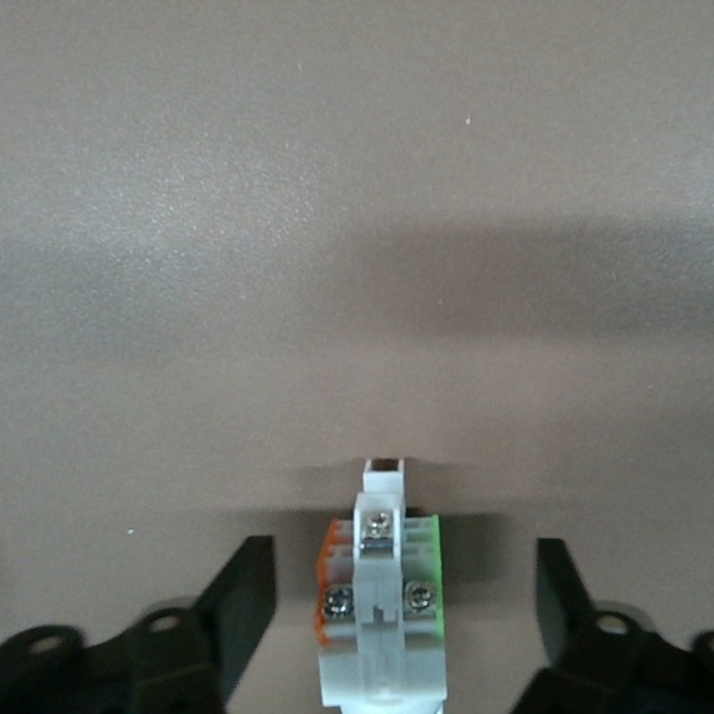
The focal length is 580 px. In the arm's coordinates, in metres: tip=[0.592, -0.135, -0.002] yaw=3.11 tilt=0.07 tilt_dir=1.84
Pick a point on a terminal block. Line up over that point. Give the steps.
Terminal block: at (378, 618)
Spot straight below the gripper: (404, 581)
Gap right in the image ~ -0.004 m
Gap up in the image ~ 0.009 m (measured in the arm's xy plane; from this camera angle, the point appears below the landing spot)
Image right, in the arm's axes = (cos(yaw), sin(yaw)) = (cos(3.11), sin(3.11)) = (-1.000, 0.032)
Image up, in the arm's axes = (-sin(yaw), cos(yaw)) = (-0.032, -1.000)
Move = gap right * image right + gap up * image up = -0.004 * (-1.000, 0.032) + 0.009 * (-0.032, -1.000) = (0.004, -0.009) m
New position = tip + move = (0.592, -0.135) + (0.004, -0.009) = (0.596, -0.144) m
Distance to move = sqrt(0.004**2 + (-0.009)**2) = 0.010 m
Lined up already (within 0.02 m)? 0.010 < 0.02, so yes
